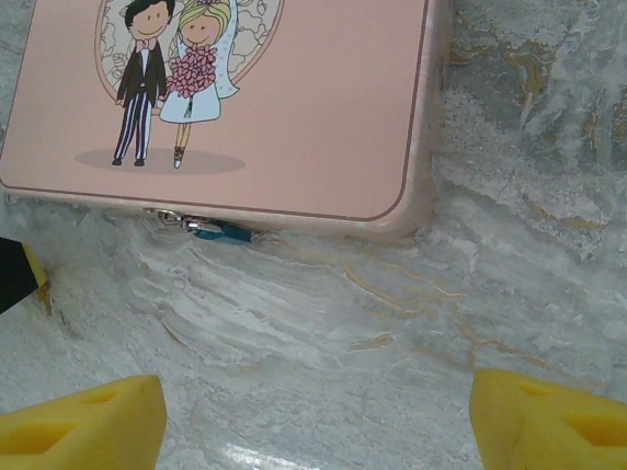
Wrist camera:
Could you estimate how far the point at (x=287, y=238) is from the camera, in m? 0.269 m
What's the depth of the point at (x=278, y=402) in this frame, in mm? 256 mm
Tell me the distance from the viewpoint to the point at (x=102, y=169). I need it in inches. 8.6 in
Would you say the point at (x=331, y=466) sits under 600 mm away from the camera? yes
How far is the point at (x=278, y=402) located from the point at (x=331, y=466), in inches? 1.8 in
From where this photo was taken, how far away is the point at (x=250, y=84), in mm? 192 mm
